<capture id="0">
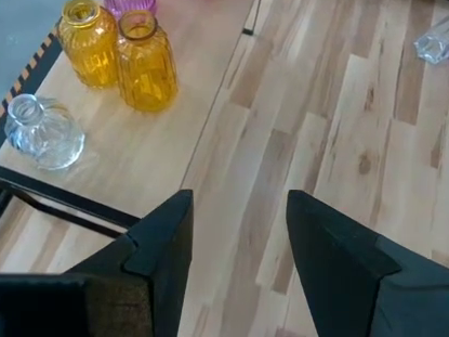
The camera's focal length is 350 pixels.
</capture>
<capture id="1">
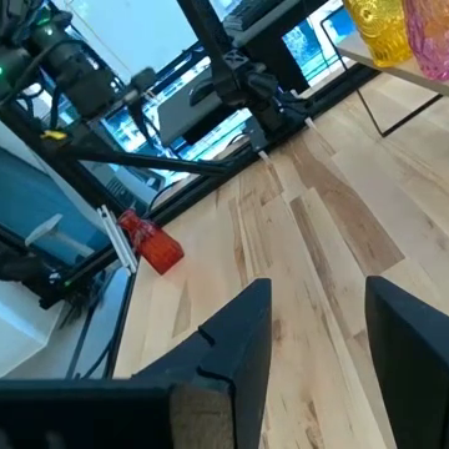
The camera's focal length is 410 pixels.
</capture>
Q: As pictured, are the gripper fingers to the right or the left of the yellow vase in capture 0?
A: right
